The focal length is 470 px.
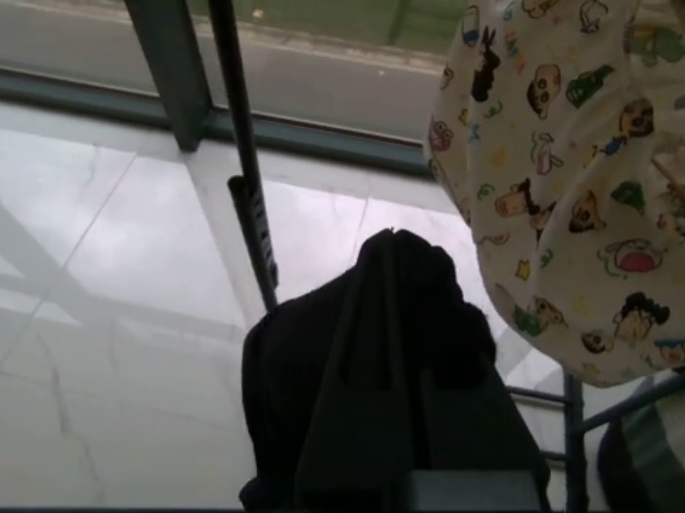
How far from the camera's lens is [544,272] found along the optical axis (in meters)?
0.494

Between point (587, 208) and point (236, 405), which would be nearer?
point (587, 208)

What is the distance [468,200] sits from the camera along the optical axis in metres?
0.585

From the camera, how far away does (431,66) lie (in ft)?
4.347

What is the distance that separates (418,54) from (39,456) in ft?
4.500

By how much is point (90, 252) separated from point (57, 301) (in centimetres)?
15.7

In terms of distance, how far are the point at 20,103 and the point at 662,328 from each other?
193.0cm

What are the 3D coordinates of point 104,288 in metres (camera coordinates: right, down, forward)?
(-0.635, 0.086, 1.255)

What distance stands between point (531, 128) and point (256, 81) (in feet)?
4.075

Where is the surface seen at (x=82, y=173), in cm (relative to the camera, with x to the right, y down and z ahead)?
(-80.8, -25.9, 145.8)

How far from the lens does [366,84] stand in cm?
144.0

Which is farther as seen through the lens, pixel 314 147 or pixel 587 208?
pixel 314 147

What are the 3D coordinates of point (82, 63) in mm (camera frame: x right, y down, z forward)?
(-895, -666, 1613)

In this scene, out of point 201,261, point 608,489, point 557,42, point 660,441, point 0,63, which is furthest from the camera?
point 0,63

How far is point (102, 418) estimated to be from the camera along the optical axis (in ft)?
3.548

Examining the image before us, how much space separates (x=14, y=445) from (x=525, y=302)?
3.717 feet

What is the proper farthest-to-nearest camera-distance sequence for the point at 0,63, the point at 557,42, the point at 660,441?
the point at 0,63
the point at 660,441
the point at 557,42

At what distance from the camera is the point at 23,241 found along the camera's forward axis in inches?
51.93

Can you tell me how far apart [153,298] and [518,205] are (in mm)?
1021

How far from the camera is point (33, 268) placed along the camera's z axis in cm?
127.6

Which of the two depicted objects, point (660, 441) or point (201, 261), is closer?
point (660, 441)

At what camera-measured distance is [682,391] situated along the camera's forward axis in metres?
0.783

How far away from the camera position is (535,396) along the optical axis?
1163mm
